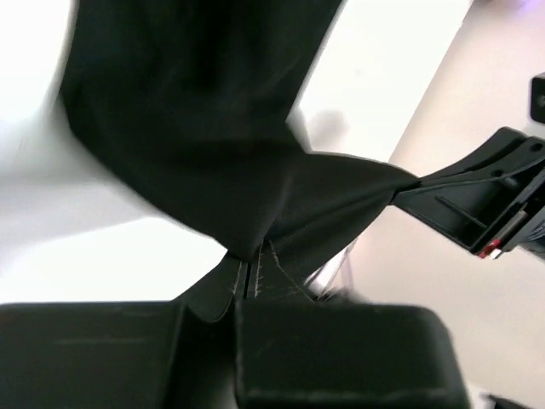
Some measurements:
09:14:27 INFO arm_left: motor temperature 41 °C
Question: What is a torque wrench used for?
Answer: It is used to tighten a bolt or nut to a set torque.

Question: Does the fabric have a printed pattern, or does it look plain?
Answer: It looks plain

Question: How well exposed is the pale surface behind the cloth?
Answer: It is very bright and looks overexposed, with little detail visible.

Question: Looking at this photo, is the black t-shirt seen at (214, 128) or the surface at (525, 344) farther from where the picture was taken? Answer in a sentence.
Answer: Between the black t-shirt seen at (214, 128) and the surface at (525, 344), the one lying at greater depth is the surface at (525, 344).

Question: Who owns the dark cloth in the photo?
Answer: I can't tell who owns it from the photo.

Question: Seen from the camera, which is farther off, the surface at (346, 253) or the surface at (520, 82)? Answer in a sentence.
Answer: Of the surface at (346, 253) and the surface at (520, 82), the more remote from the camera is the surface at (346, 253).

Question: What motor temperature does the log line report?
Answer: 41 °C

